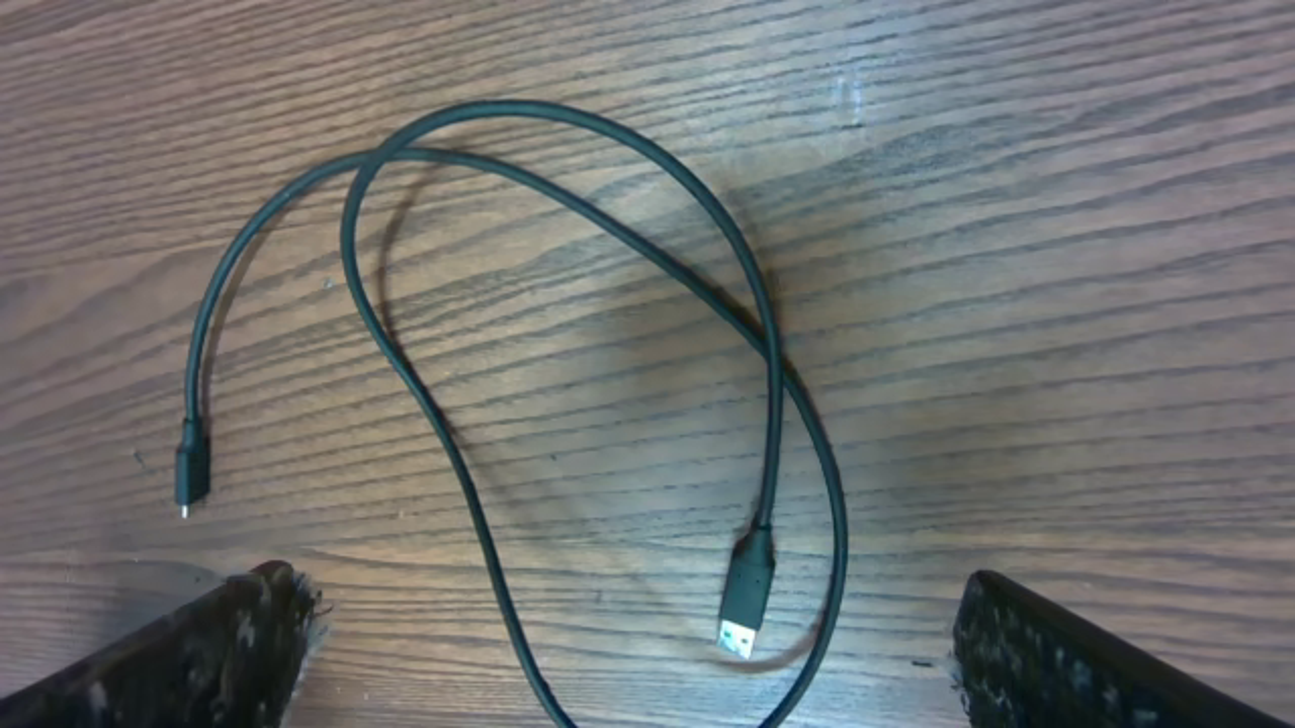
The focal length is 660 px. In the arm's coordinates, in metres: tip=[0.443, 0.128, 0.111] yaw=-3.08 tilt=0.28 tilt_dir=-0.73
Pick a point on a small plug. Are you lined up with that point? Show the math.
Small plug: pixel (749, 583)
Going straight down, the gripper lands at: (716, 388)
Error right in the image ≈ 0.013 m
Error up in the image ≈ -0.064 m
Image right, in the arm's axes = (cos(yaw), sin(yaw)) = (cos(-3.08), sin(-3.08)) = (-0.998, -0.062)
Image up, in the arm's axes = (-sin(yaw), cos(yaw)) = (0.062, -0.998)
Move = error right × image right + error up × image up = 0.013 × (-0.998, -0.062) + (-0.064) × (0.062, -0.998) = (-0.017, 0.063) m
Target = tip + move = (0.443, 0.128) + (-0.017, 0.063) = (0.426, 0.191) m
Length of the move = √((-0.017)² + 0.063²) = 0.065 m
Lined up (within 0.02 m)? 0.065 ≥ 0.02, so no
